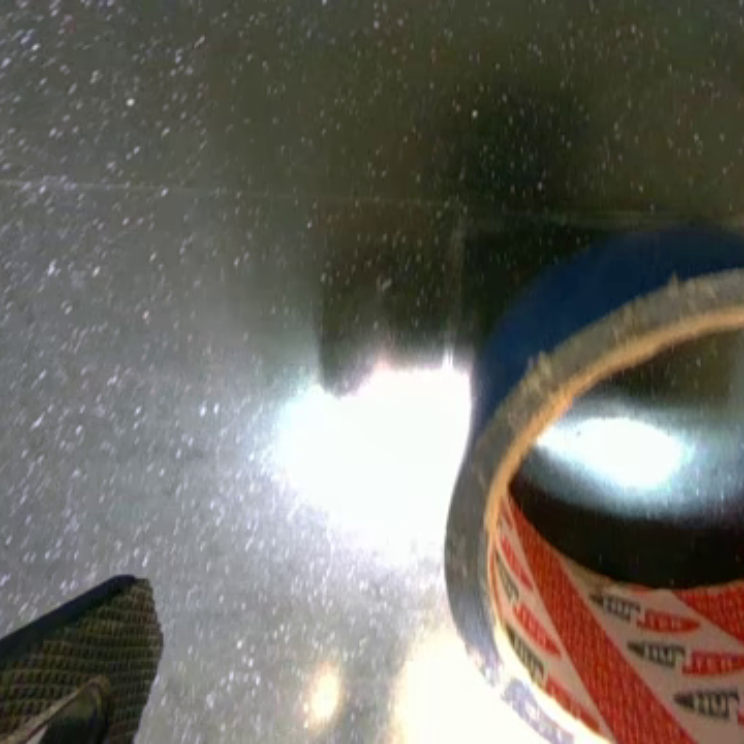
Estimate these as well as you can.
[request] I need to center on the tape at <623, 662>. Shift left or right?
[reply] right
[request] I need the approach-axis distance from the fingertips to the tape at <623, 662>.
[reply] 0.5 inches
